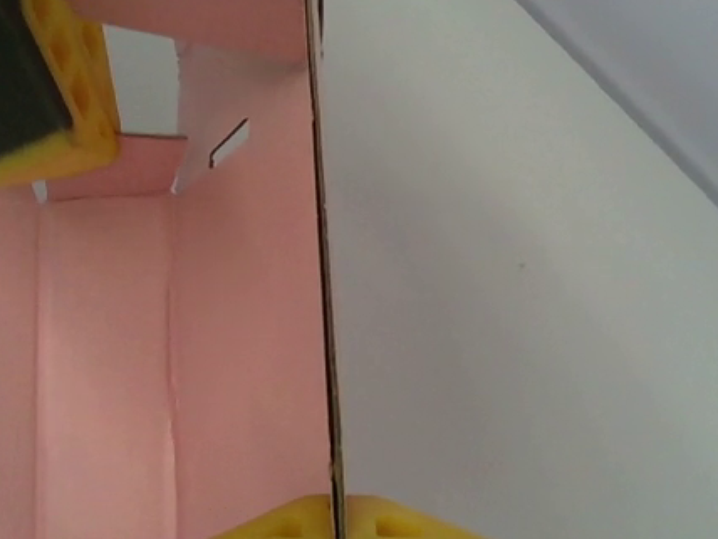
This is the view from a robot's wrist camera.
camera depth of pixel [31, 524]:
0.173 meters
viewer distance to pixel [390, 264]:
0.307 meters
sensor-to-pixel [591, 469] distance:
0.286 meters
